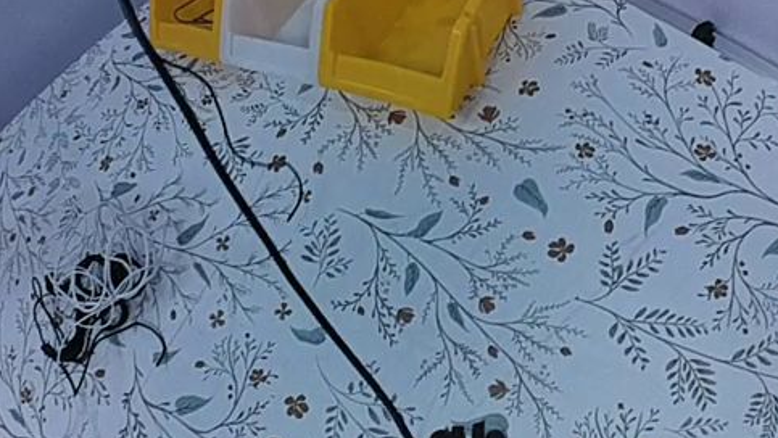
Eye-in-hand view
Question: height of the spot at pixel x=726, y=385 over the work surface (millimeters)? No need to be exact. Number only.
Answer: 0

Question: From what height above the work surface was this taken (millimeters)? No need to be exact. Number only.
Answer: 331

